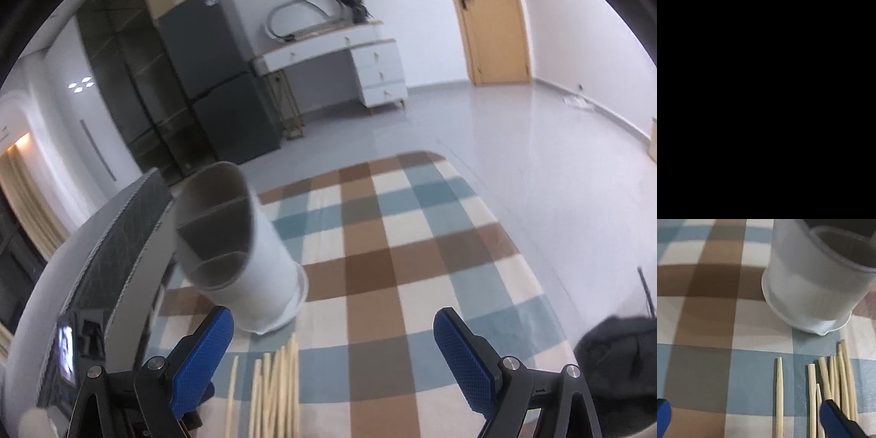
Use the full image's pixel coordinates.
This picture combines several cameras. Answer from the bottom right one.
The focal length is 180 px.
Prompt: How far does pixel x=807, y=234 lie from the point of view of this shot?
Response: 0.098 metres.

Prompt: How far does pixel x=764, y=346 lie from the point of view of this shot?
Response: 0.181 metres.

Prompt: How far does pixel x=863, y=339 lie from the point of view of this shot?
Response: 0.208 metres.

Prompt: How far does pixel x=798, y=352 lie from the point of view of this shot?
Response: 0.183 metres.

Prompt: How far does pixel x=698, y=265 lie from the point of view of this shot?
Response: 0.227 metres.

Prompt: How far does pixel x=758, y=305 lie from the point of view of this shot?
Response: 0.205 metres.

